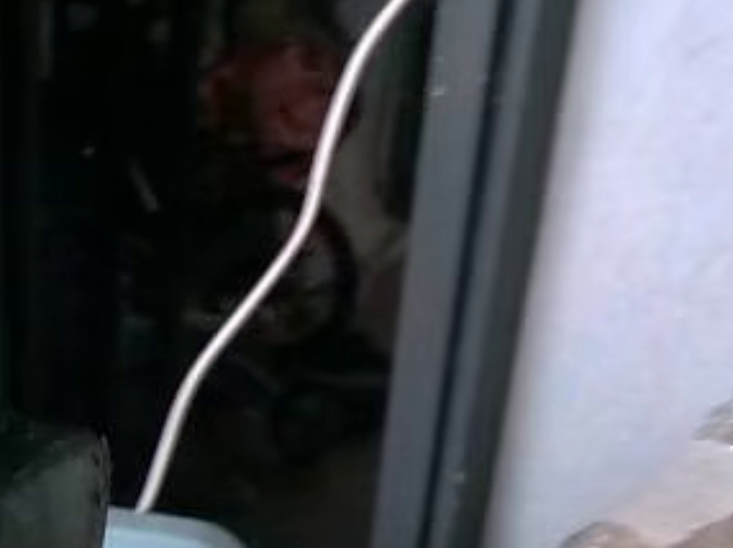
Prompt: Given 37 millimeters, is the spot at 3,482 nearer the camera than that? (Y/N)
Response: N

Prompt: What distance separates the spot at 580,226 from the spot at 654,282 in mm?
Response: 69 millimeters

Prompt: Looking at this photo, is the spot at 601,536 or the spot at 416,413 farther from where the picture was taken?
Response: The spot at 416,413

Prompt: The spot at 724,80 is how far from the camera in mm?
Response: 700 millimeters

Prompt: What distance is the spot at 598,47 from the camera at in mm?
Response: 748 millimeters

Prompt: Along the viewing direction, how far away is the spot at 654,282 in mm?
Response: 754 millimeters

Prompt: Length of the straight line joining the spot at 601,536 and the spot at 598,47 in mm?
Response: 574 millimeters

